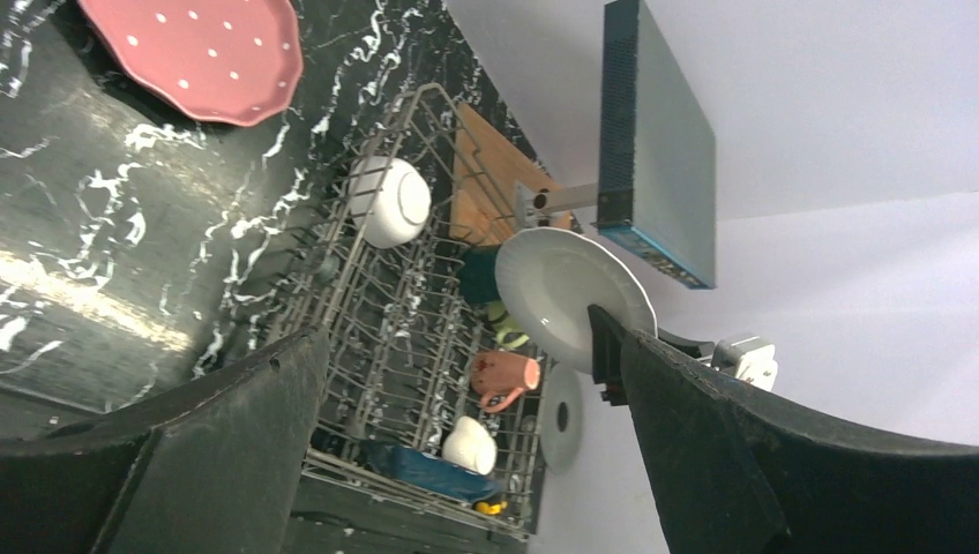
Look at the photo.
Would reaching the pink dotted plate at (209, 51) require the gripper fingertips to move farther than 9 in in a straight line? -> Yes.
For the pink dotted plate at (209, 51) to reach the location of the white bowl at (396, 218), what distances along the camera's left/right, up/down and forward/back are needed? -> 5.8 in right, then 5.3 in down, then 4.8 in forward.
